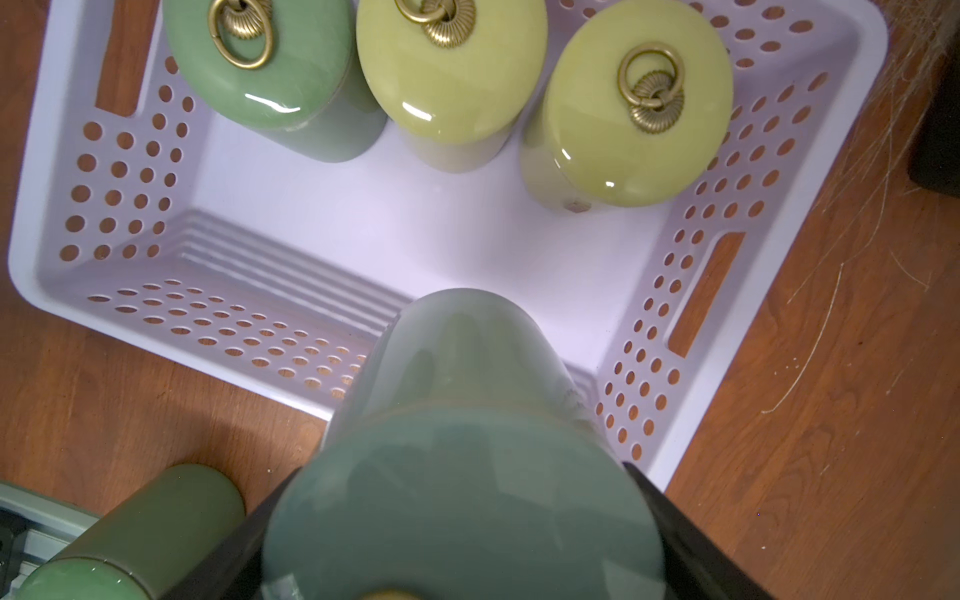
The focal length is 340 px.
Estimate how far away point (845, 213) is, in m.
0.235
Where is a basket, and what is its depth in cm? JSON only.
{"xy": [244, 257], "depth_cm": 23.8}
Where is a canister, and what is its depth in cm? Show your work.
Position in the image: (451, 57)
Endpoints: (370, 86), (536, 86)
Apparent span = 536 - 370 = 166 px
Real span ~ 7.0 cm
Distance from the camera = focal length * real span / apparent span = 340 * 7.0 / 166 = 14.3 cm
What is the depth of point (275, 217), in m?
0.233
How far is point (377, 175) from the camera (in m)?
0.229
